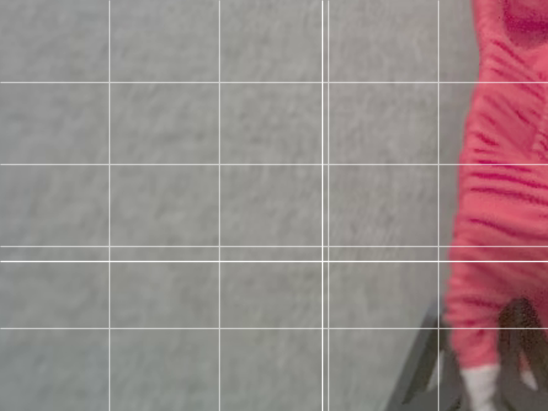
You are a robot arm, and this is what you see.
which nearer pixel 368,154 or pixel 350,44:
pixel 368,154
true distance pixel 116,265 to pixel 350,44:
0.081 m
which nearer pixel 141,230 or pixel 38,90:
pixel 141,230
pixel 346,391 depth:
0.106 m
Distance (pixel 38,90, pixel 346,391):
0.097 m
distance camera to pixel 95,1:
0.177 m
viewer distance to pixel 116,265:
0.126 m
